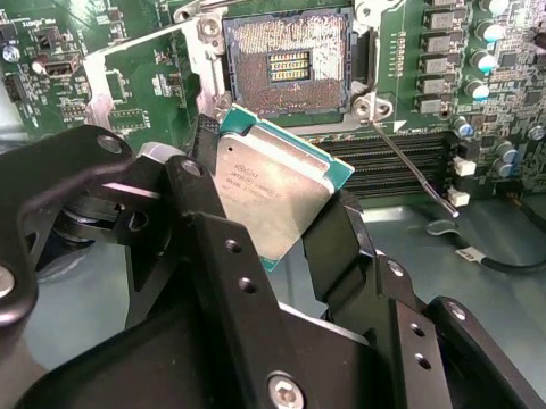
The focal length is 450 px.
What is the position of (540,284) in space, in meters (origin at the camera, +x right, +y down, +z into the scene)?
(0.126, 0.038, 0.222)

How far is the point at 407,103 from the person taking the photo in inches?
9.21

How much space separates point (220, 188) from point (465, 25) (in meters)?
0.147

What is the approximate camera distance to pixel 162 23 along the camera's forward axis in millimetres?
205

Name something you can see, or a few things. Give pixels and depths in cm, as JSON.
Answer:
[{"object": "cpu cover", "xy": [99, 92], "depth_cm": 17.0}, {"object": "thin locking lever", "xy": [411, 165], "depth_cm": 20.7}]

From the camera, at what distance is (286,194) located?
0.491 feet

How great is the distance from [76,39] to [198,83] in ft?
0.201

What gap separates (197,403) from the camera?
6.4 centimetres

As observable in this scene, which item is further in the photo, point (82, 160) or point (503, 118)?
point (503, 118)

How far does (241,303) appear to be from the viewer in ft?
0.254

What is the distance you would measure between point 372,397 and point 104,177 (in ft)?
0.235

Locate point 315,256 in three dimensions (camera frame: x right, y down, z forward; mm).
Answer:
(14, 17, 150)

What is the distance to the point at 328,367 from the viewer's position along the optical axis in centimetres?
8.4

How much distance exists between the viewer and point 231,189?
0.481 feet

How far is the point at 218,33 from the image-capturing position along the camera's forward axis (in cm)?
20.4

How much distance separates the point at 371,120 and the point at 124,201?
0.521 ft

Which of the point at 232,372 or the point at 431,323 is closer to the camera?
the point at 232,372

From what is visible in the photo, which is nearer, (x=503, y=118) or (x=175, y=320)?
(x=175, y=320)
